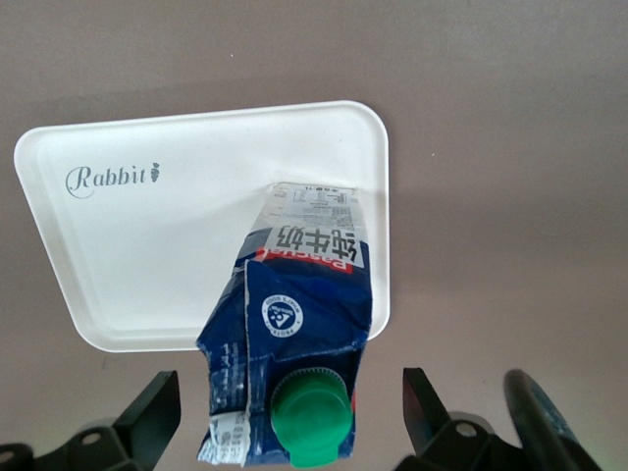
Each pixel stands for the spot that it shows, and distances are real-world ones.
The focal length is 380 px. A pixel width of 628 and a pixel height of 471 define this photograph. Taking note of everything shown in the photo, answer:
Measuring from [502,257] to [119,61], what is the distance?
357 mm

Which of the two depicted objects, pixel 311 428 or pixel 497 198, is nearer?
pixel 311 428

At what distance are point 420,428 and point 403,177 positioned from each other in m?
0.226

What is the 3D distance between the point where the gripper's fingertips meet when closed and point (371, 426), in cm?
30.6

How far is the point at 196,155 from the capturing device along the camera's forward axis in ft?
1.025

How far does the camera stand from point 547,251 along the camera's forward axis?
33.4 centimetres

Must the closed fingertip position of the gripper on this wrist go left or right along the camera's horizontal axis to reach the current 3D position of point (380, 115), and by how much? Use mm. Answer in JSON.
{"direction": "right", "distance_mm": 61}

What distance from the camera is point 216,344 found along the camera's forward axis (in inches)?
5.40

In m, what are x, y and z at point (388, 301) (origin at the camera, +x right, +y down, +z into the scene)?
(0.065, 0.059, 0.346)

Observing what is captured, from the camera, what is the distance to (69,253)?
348 millimetres

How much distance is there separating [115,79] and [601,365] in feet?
1.694

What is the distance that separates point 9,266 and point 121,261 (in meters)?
0.113

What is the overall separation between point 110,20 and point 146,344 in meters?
0.289

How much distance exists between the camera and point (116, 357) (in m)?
0.395

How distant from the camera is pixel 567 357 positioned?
0.374m

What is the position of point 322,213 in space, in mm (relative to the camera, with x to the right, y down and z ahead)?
(4, -16, 255)

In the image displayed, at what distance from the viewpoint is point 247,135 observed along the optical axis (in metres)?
0.304

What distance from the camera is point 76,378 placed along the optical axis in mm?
408

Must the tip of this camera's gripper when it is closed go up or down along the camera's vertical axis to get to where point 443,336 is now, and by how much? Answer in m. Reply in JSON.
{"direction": "down", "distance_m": 0.037}

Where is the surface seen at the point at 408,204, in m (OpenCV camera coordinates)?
(0.079, -0.028, 0.323)

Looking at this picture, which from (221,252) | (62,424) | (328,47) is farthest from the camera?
(62,424)

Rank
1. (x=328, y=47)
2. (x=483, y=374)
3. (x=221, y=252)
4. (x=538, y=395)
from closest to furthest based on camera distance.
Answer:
(x=538, y=395)
(x=328, y=47)
(x=221, y=252)
(x=483, y=374)

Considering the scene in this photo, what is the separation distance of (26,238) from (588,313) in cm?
53.0

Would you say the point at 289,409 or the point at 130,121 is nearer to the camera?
the point at 289,409

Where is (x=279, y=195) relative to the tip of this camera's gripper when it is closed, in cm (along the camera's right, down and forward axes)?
(-1.8, -9.1, 12.7)

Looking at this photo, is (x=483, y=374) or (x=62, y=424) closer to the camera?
(x=483, y=374)

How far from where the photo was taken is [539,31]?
0.271 metres
